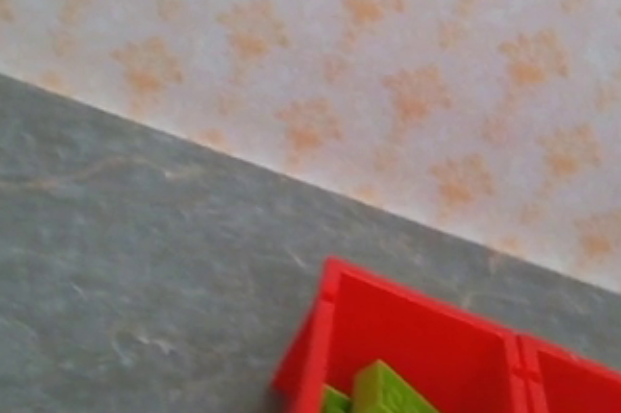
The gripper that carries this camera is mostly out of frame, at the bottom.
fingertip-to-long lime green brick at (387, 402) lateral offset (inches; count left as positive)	-1.8
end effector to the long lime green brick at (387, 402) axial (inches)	9.0
